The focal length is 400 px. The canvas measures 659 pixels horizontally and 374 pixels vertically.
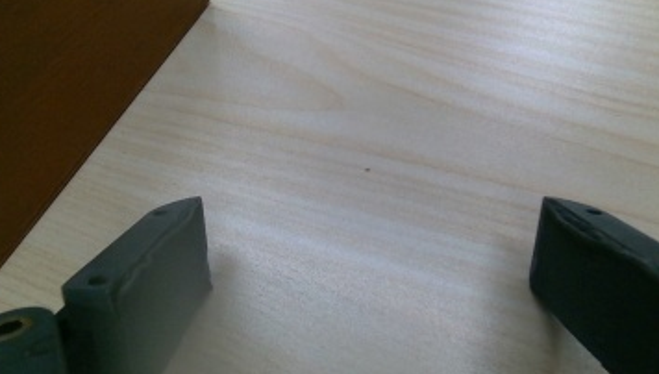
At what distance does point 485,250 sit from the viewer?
104mm

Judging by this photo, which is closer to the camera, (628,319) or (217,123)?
(628,319)

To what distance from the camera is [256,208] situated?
0.368 feet

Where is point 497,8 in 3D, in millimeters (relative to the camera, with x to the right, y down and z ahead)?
(62, -67, 150)

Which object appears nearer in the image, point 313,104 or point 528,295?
point 528,295

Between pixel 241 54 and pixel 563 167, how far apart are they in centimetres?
10.9

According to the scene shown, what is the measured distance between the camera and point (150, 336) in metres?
0.066

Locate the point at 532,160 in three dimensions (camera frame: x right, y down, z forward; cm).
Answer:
(6.0, -0.8, 11.7)

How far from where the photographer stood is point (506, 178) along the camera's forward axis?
0.375 ft

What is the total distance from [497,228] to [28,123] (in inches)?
5.09

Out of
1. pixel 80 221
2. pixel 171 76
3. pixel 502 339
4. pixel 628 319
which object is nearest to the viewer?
pixel 628 319

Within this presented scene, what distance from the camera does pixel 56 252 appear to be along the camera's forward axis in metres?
0.109

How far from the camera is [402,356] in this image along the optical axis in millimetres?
92

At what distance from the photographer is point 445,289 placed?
0.325 feet

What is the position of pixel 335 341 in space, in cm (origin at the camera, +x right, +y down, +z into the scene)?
(0.2, 3.6, 9.4)

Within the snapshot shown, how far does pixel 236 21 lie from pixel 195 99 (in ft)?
0.123

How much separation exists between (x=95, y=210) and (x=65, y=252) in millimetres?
13

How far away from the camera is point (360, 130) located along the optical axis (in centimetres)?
12.4

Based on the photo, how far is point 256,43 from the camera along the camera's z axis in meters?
0.143

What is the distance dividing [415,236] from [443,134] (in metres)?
0.035

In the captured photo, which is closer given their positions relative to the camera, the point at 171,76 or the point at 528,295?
the point at 528,295

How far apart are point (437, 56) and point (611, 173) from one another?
6.5 centimetres

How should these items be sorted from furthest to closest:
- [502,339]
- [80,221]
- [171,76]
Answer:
[171,76] > [80,221] > [502,339]
